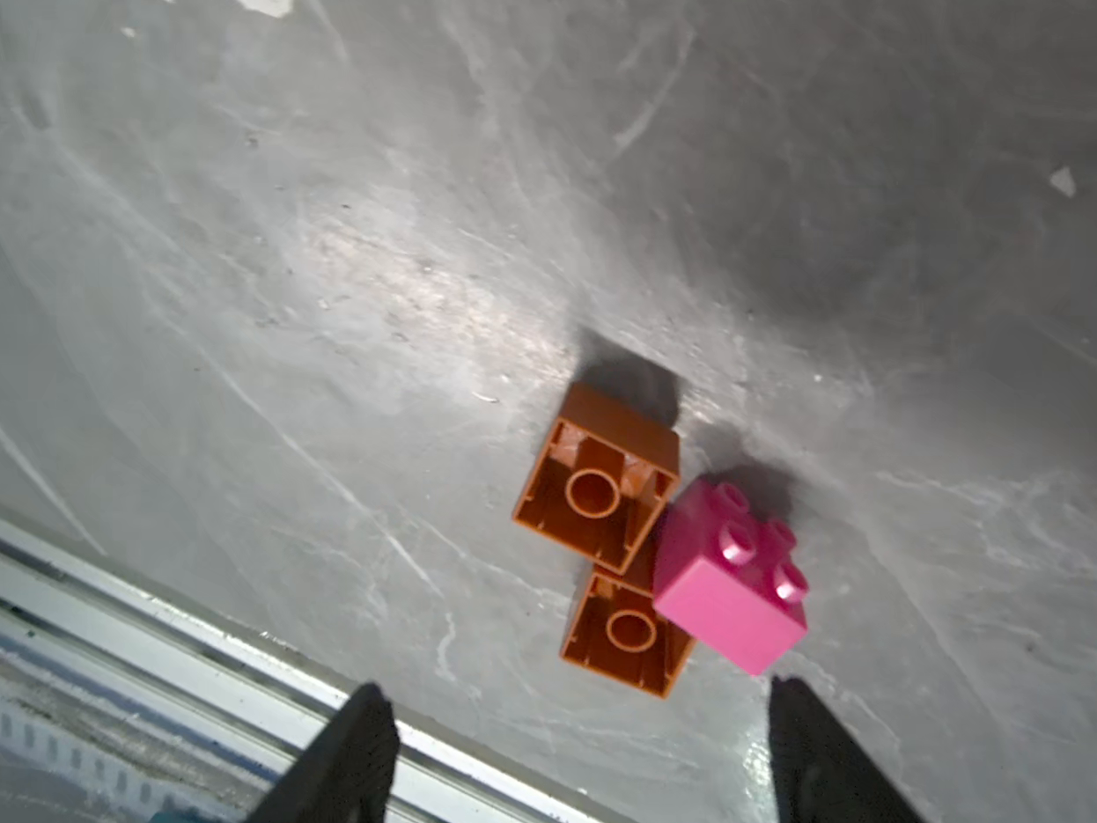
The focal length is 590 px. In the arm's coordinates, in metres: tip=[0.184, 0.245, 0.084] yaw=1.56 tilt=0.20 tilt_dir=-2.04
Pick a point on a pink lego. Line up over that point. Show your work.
Pink lego: pixel (732, 588)
Where the gripper would land: (618, 509)
Offset right in the picture ≈ 0.027 m
Offset up in the picture ≈ -0.010 m
Picture right, in the arm's axes = (cos(yaw), sin(yaw)) = (cos(1.56), sin(1.56)) = (0.011, 1.000)
Picture up, in the arm's axes = (-sin(yaw), cos(yaw)) = (-1.000, 0.011)
Move = offset right * picture right + offset up * picture up = 0.027 * (0.011, 1.000) + (-0.010) * (-1.000, 0.011) = (0.010, 0.027) m
New position = tip + move = (0.184, 0.245) + (0.010, 0.027) = (0.194, 0.272) m
Distance to move = sqrt(0.010^2 + 0.027^2) = 0.029 m
Lined up before the move (within 0.02 m)? 0.029 >= 0.02, so no
